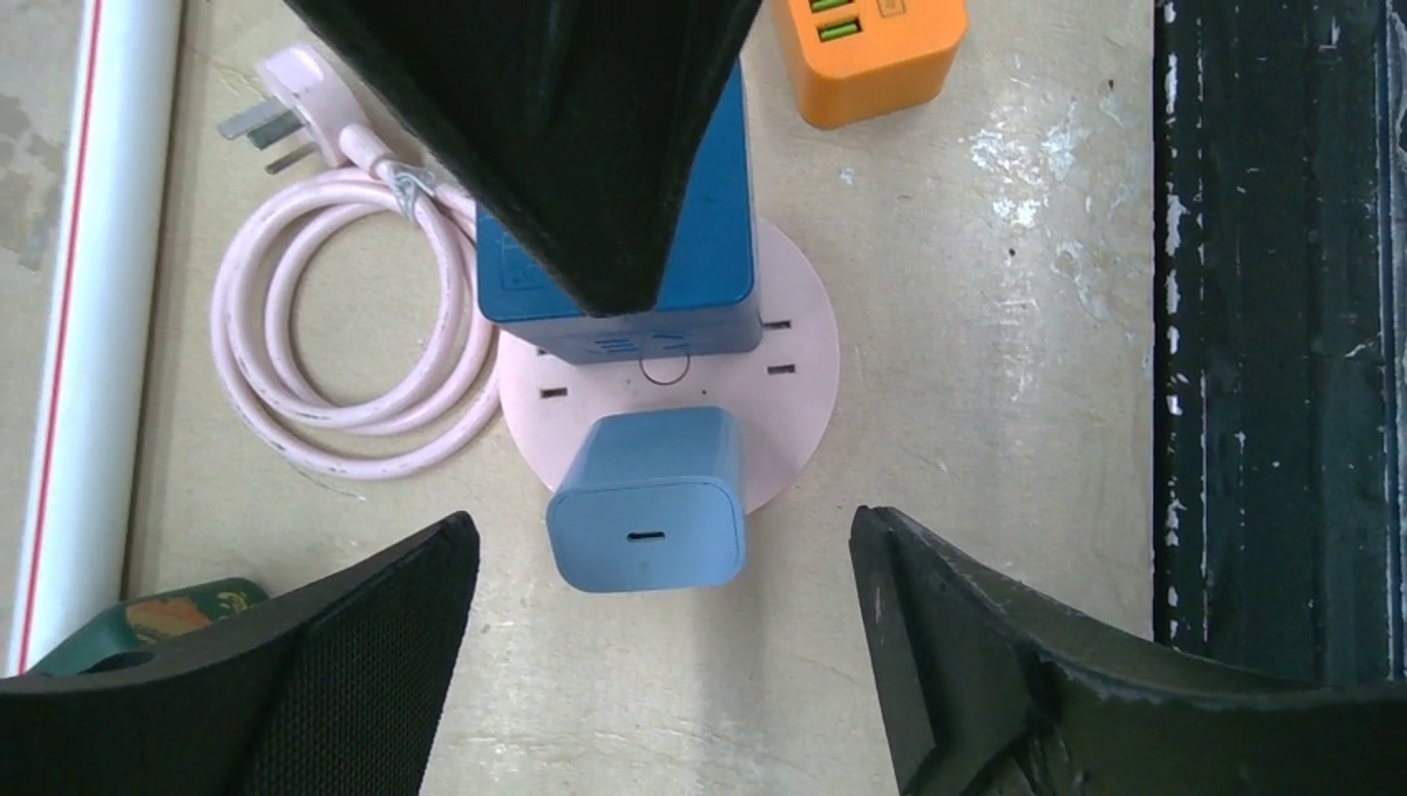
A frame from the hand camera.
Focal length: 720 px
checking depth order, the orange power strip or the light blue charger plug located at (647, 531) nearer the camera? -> The light blue charger plug
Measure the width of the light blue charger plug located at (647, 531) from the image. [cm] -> 4.1cm
